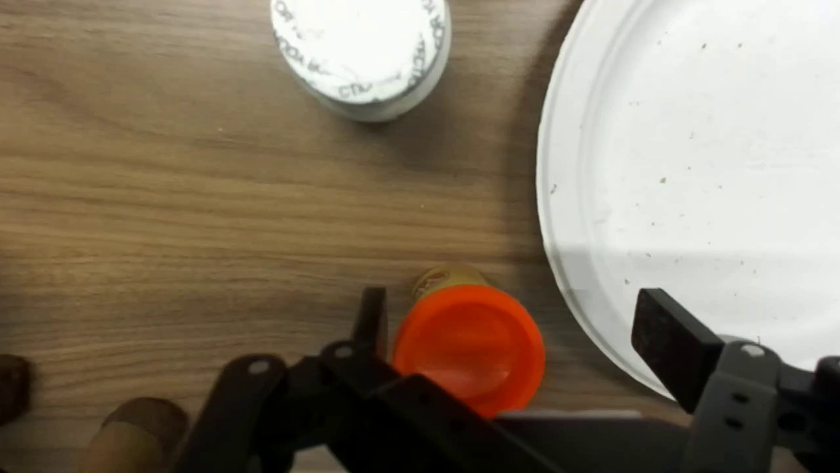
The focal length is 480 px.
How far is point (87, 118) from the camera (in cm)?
18.9
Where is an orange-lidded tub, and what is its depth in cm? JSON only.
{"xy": [470, 347], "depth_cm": 15.8}
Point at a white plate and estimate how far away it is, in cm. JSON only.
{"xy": [709, 164], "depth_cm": 20.2}
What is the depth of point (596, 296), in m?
0.193
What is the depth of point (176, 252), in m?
0.202
